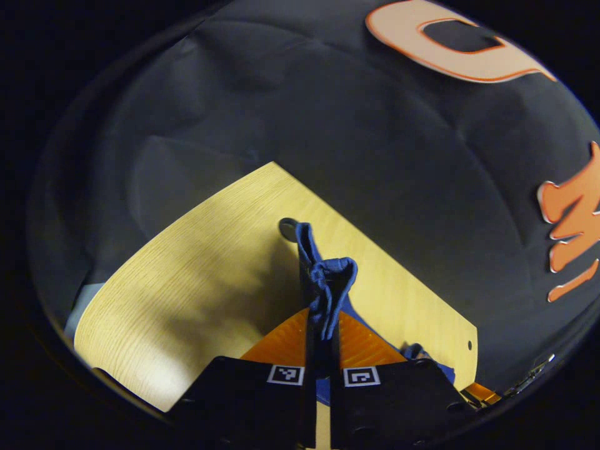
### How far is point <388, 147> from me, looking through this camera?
The depth is 0.31 metres.

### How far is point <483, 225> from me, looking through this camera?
The depth is 0.29 metres.

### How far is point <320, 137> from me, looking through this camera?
The depth is 0.36 metres.

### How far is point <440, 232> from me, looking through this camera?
The depth is 0.36 metres.

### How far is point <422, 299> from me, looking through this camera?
The depth is 0.44 metres.

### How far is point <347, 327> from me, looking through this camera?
The depth is 0.10 metres.

